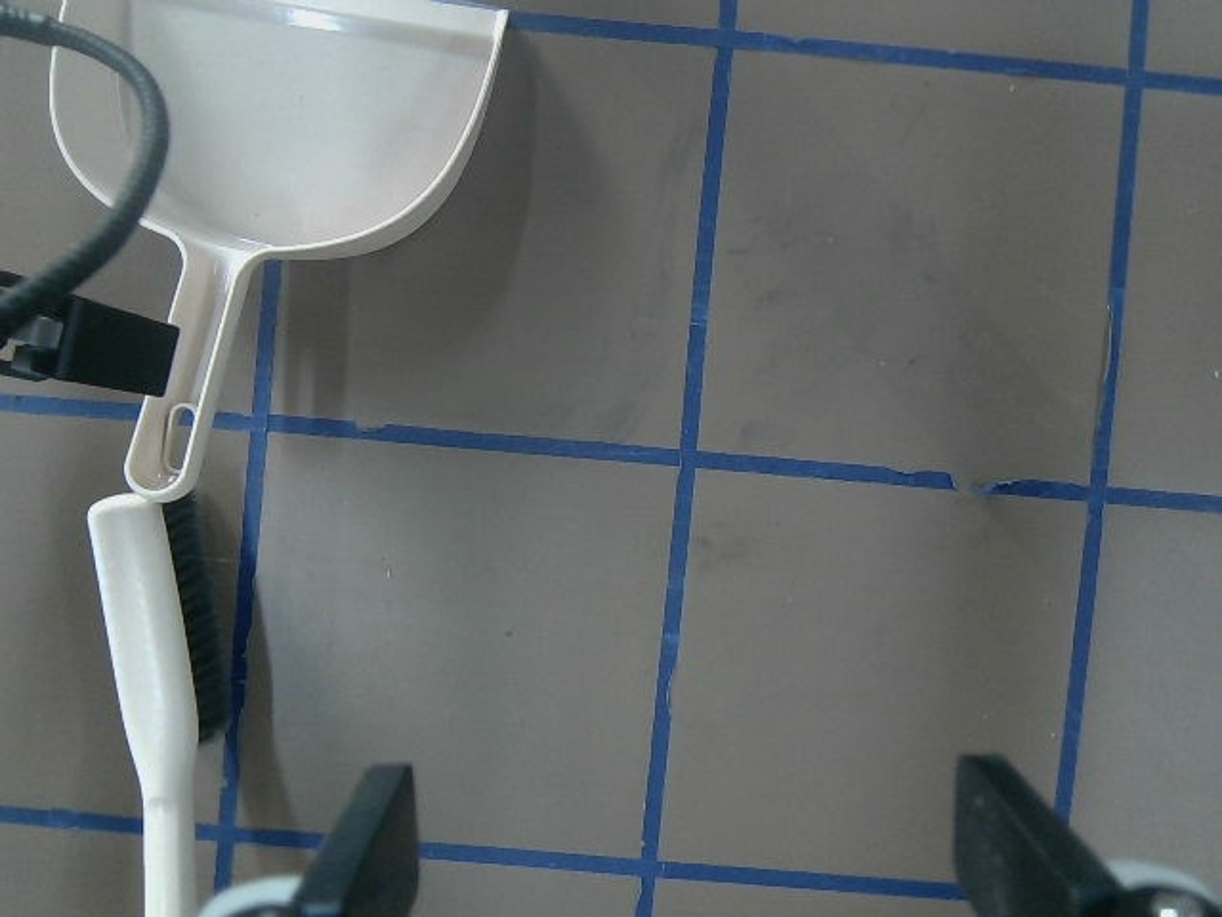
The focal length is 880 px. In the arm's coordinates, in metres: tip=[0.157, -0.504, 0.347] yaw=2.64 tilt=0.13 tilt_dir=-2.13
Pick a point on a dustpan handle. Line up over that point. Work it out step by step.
Dustpan handle: at (176, 421)
Where the gripper would land: (635, 578)
Error right in the image ≈ -0.236 m
Error up in the image ≈ 0.091 m
Image right, in the arm's axes = (cos(yaw), sin(yaw)) = (cos(2.64), sin(2.64)) = (-0.877, 0.481)
Image up, in the arm's axes = (-sin(yaw), cos(yaw)) = (-0.481, -0.877)
Move = error right · image right + error up · image up = -0.236 · (-0.877, 0.481) + 0.091 · (-0.481, -0.877) = (0.163, -0.193) m
Goal = tip + move = (0.157, -0.504) + (0.163, -0.193) = (0.320, -0.697) m
Length of the move = √(0.163² + (-0.193)²) = 0.253 m
Lined up already (within 0.02 m)? 0.253 ≥ 0.02, so no
